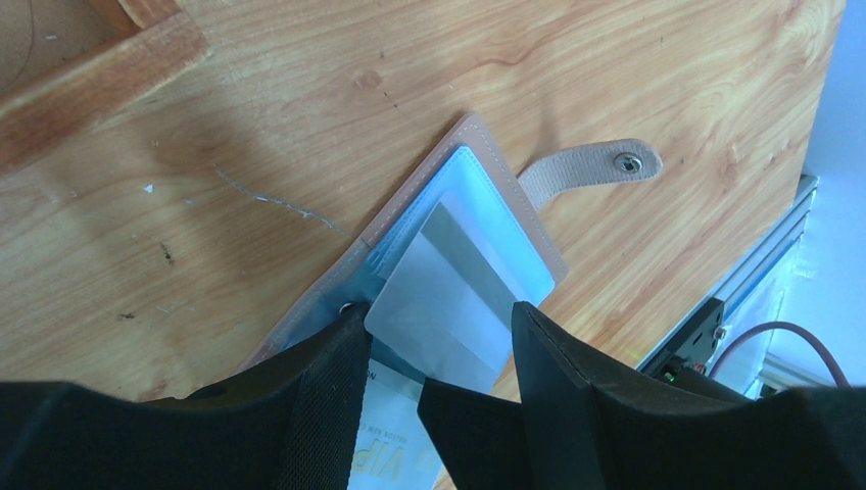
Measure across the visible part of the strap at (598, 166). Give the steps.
Actual size ~ 5.1 cm
Endpoints: (523, 187), (654, 151)
Apparent size = sqrt((654 - 523)**2 + (187 - 151)**2) = 136 px
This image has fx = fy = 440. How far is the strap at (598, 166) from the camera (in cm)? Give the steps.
Distance from the camera = focal length * actual size / apparent size = 440 * 5.1 / 136 = 16.5 cm
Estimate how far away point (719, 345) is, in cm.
42.9
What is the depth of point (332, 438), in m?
0.10
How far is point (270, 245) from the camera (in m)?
0.13
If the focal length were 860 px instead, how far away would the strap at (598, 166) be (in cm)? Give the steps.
Distance from the camera = focal length * actual size / apparent size = 860 * 5.1 / 136 = 32.2 cm
